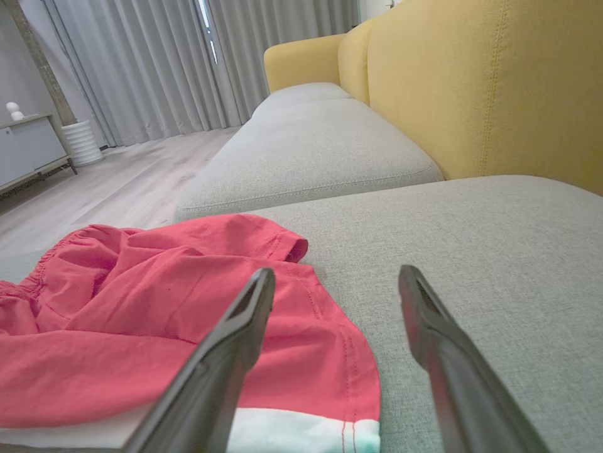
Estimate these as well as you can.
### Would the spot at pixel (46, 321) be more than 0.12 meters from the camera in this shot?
Yes.

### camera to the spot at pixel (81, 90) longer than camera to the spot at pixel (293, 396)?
Yes.

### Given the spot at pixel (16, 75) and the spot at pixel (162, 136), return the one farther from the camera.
The spot at pixel (162, 136).

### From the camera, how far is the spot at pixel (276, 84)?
2.64 meters.

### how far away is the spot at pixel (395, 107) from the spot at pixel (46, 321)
0.99 meters.

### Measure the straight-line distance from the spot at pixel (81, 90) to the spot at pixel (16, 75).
0.72 meters.

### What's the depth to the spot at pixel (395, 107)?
0.97 meters.

